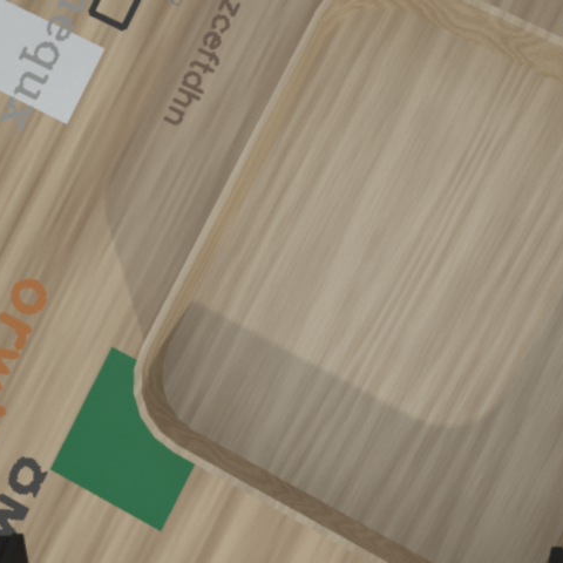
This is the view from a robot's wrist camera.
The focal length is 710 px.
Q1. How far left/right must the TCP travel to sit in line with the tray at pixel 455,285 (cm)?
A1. 5.9 cm right

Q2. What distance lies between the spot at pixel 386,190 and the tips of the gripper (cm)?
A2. around 15.5 cm

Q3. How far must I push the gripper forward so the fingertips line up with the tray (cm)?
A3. around 13.2 cm

